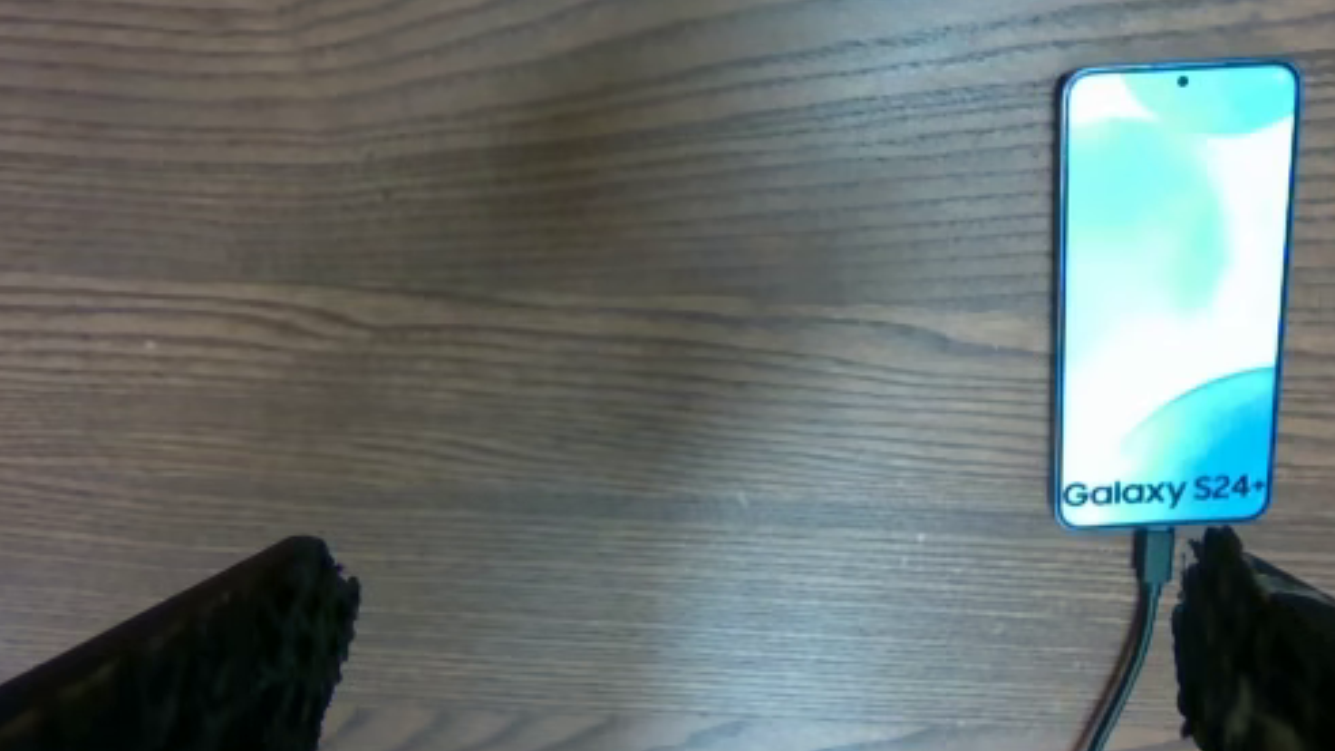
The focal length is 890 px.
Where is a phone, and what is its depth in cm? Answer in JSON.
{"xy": [1181, 129], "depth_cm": 27.7}
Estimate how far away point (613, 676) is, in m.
0.327
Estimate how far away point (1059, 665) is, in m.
0.328
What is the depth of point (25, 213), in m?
0.287
